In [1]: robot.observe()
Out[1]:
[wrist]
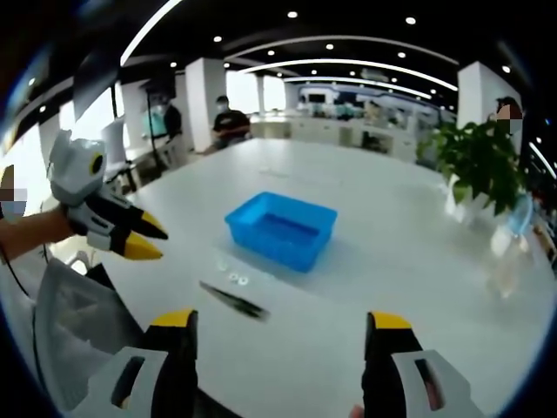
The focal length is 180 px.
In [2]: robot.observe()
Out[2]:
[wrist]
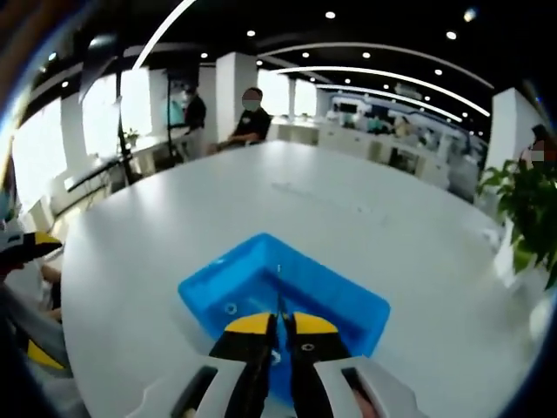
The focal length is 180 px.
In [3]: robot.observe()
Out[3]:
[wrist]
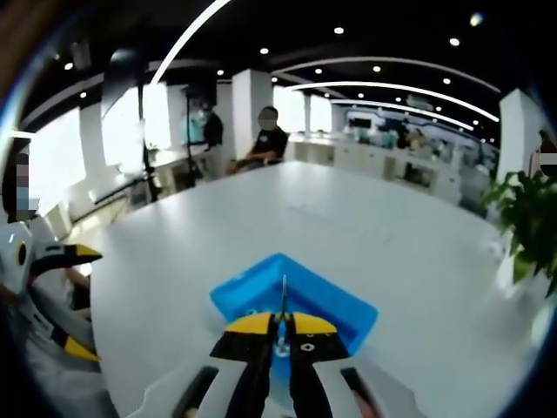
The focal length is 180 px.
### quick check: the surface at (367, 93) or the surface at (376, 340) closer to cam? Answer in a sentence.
In the depth comparison of the surface at (367, 93) and the surface at (376, 340), the closer one is the surface at (376, 340).

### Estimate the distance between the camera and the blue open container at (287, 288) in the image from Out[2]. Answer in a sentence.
The camera sees the blue open container at (287, 288) in the image from Out[2] at a depth of 21.6 cm.

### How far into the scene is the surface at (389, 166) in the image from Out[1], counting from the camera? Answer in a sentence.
The distance from the camera to the surface at (389, 166) in the image from Out[1] is 71.6 cm.

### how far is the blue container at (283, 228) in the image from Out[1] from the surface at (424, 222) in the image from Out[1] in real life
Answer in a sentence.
In the real scene, the surface at (424, 222) in the image from Out[1] and the blue container at (283, 228) in the image from Out[1] are separated by 37.1 cm, point to point.

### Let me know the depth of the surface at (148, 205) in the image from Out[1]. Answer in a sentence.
The camera sees the surface at (148, 205) in the image from Out[1] at a depth of 49.5 cm.

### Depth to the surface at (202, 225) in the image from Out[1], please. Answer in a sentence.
From the lens, the surface at (202, 225) in the image from Out[1] is about 39.4 cm away.

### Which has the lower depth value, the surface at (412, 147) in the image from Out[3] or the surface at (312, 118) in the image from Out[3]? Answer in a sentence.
Measured from the camera, the closer of the surface at (412, 147) in the image from Out[3] and the surface at (312, 118) in the image from Out[3] is the surface at (412, 147) in the image from Out[3].

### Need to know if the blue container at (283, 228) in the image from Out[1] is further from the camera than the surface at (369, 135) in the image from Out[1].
No.

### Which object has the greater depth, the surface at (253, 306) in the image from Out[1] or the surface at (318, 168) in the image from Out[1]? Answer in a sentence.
Measured from the camera, the farther of the surface at (253, 306) in the image from Out[1] and the surface at (318, 168) in the image from Out[1] is the surface at (318, 168) in the image from Out[1].

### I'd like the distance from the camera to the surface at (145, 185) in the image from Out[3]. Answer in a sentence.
The camera sees the surface at (145, 185) in the image from Out[3] at a depth of 151.2 cm.

